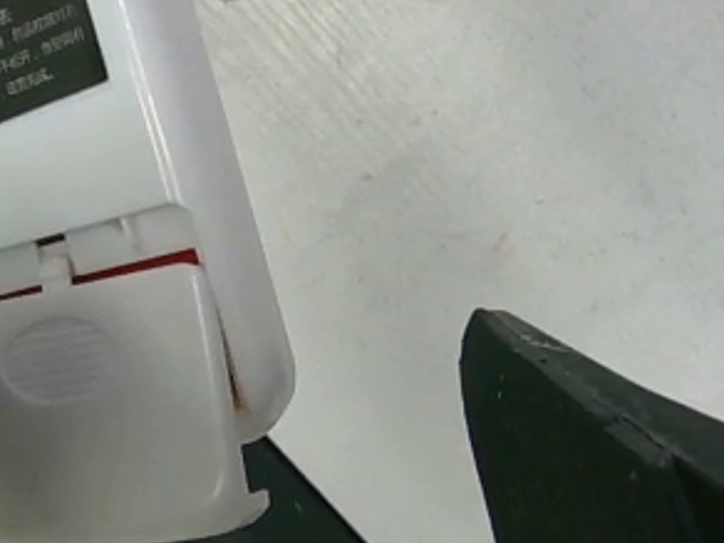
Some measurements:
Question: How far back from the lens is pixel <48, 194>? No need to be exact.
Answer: 5in

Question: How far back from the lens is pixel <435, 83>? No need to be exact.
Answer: 14in

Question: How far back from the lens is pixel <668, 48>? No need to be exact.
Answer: 13in

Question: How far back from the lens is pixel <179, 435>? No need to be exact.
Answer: 5in

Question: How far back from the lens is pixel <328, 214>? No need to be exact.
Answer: 15in

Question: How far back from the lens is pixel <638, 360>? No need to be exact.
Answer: 15in

